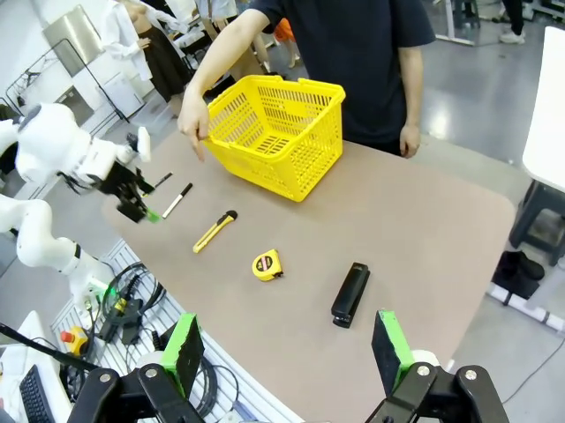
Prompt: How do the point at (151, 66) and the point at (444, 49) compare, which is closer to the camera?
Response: The point at (151, 66)

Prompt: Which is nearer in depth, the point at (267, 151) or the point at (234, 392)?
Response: The point at (234, 392)

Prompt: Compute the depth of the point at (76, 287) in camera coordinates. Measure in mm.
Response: 914 mm

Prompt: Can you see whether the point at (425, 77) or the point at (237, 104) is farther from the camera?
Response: The point at (425, 77)

